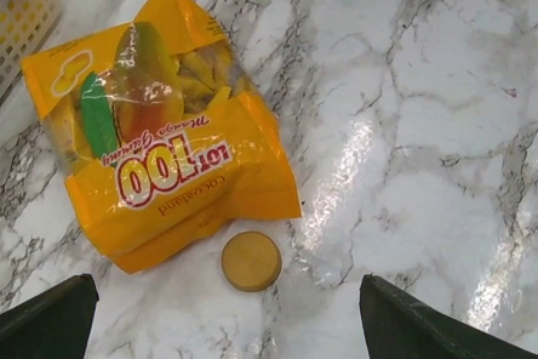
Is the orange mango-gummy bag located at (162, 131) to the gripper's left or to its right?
Left.
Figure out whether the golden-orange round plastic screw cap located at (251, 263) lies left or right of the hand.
Right.
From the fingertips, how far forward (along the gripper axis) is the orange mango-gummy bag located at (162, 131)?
Approximately 14.1 cm.
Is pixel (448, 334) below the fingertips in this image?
Yes.
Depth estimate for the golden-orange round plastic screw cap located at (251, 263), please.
Approximately 31.4 cm.
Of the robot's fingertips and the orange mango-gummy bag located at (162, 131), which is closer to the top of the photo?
The orange mango-gummy bag located at (162, 131).
